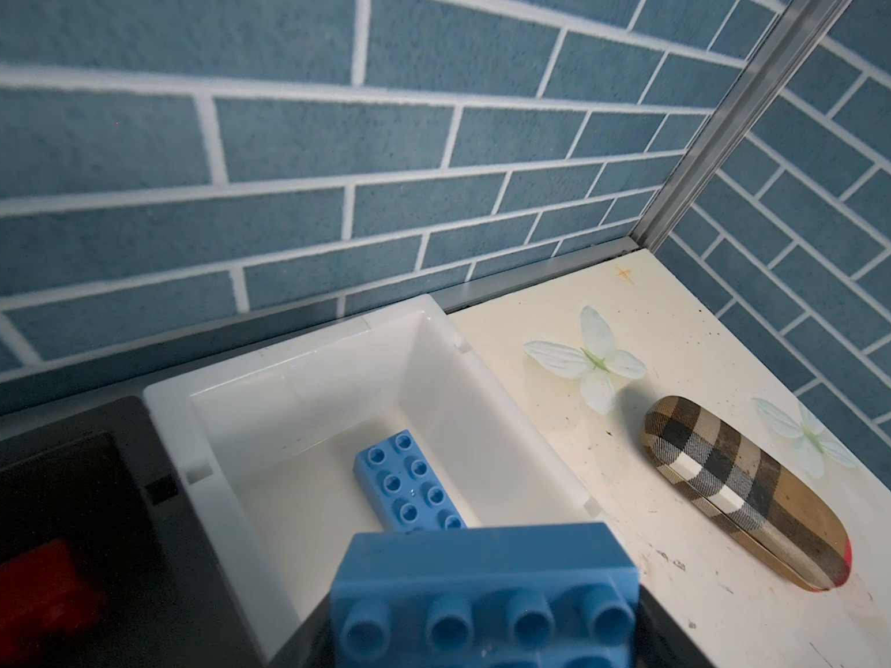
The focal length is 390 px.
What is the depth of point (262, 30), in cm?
14.4
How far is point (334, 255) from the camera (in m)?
0.244
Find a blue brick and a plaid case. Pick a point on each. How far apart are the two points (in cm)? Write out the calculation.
Blue brick: pixel (484, 600), depth ≈ 6.8 cm
Plaid case: pixel (749, 492), depth ≈ 26.2 cm
Difference in the image plane ≈ 18.2 cm
Depth difference = 26.2 - 6.8 = 19.4 cm
Total distance = sqrt(difference in the image plane^2 + depth difference^2) = sqrt(18.2^2 + 19.4^2) = 26.6 cm
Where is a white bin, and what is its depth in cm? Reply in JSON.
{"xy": [318, 383], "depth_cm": 17.4}
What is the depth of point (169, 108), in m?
0.144
